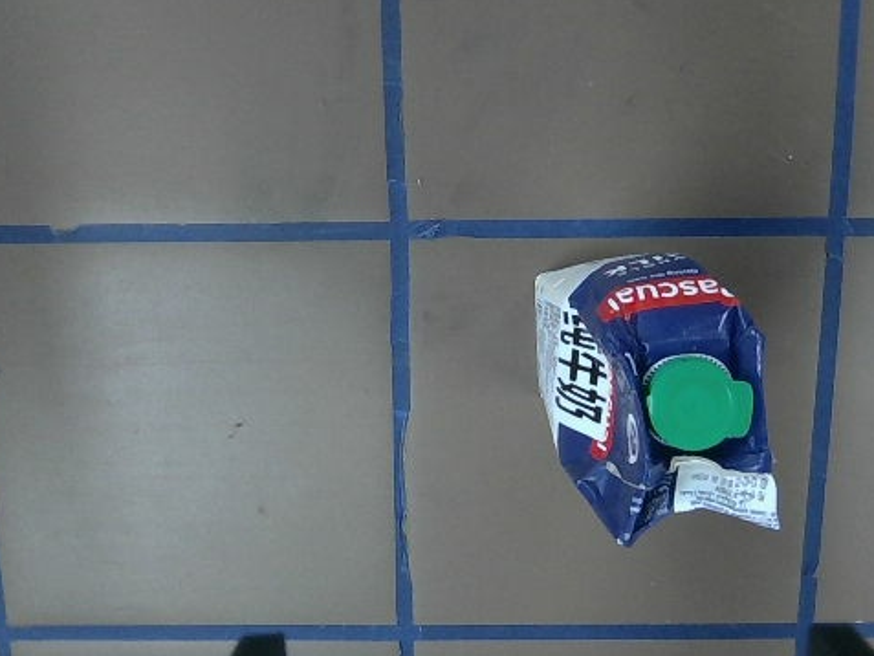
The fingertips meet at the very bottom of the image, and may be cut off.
(1) fingertips to the green cap, forward component along the gripper's pointing direction only? Measure in cm. No need to be exact.
Solution: 13 cm.
(2) How should I move, left or right, to get my gripper in line with the green cap?
Solution: Right.
(3) Is it an upward or downward move in the gripper's image to point at the green cap?
Solution: Up.
